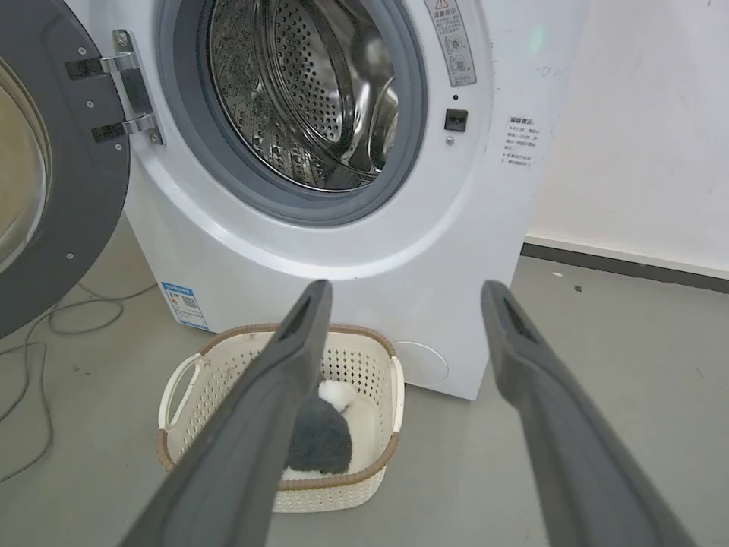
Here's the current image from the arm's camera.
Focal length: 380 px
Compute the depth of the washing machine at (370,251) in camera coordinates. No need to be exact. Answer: Around 522 mm
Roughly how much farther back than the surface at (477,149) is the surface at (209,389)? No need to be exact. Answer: Around 191 mm
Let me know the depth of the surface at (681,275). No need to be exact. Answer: Around 857 mm
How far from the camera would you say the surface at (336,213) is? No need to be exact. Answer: Around 505 mm
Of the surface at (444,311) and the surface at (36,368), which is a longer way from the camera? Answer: The surface at (36,368)
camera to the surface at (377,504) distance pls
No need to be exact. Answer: Around 534 mm
